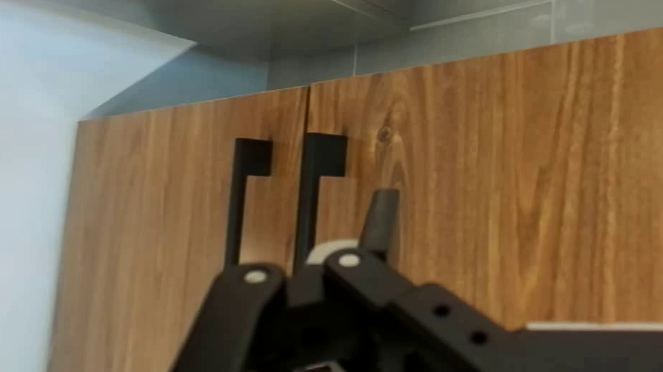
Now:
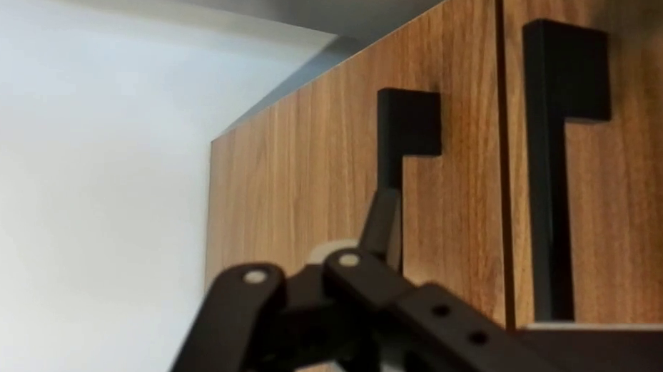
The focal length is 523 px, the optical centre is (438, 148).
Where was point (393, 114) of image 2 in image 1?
[243, 153]
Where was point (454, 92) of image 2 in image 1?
[280, 142]
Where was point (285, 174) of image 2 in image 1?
[158, 165]
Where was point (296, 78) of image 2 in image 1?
[161, 71]
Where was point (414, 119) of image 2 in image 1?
[256, 156]
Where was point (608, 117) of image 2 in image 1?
[343, 175]
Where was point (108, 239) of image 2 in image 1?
out of view
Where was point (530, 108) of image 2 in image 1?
[306, 171]
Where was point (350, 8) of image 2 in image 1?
[218, 29]
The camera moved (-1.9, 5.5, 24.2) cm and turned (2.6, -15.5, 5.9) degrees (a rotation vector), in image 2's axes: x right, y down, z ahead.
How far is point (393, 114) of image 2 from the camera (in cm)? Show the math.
Same point in image 1: (243, 153)
Lens distortion: small
Corrected for the turn = (243, 153) rotated by (-2.6, 15.5, -5.9) degrees = (395, 188)
Disparity in y = 188 − 114 = 74 px
Pixels from centre = 188 − 148 = 40 px
Depth = (focal length × move down − pixels from centre × move ahead) / disparity = (523 × 5.5 − 40 × 24.2) / 74 = (2876.5 − 968) / 74 = 1908.5 / 74 = 25.8 cm
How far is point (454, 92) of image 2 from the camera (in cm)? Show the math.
Same point in image 1: (280, 142)
Lens distortion: small
Corrected for the turn = (280, 142) rotated by (-2.6, 15.5, -5.9) degrees = (427, 174)
Disparity in y = 174 − 92 = 82 px
Pixels from centre = 174 − 148 = 26 px
Depth = (focal length × move down − pixels from centre × move ahead) / disparity = (523 × 5.5 − 26 × 24.2) / 82 = (2876.5 − 629.2) / 82 = 2247.3 / 82 = 27.4 cm
